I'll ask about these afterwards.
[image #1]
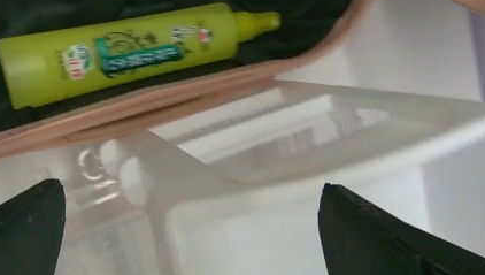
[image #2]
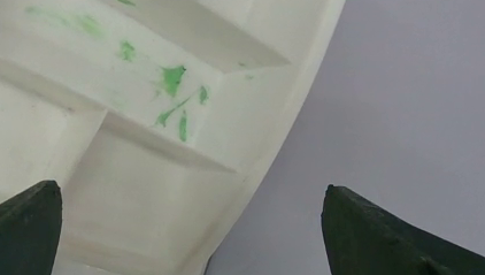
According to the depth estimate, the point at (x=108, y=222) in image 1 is 42.3 centimetres from the camera.
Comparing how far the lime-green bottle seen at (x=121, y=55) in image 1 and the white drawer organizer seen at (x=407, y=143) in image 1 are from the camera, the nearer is the white drawer organizer.
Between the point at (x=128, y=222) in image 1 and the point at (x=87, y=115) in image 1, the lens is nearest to the point at (x=87, y=115) in image 1.
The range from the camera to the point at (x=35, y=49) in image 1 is 31.5 centimetres.
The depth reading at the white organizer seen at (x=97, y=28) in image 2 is 21.7 centimetres.
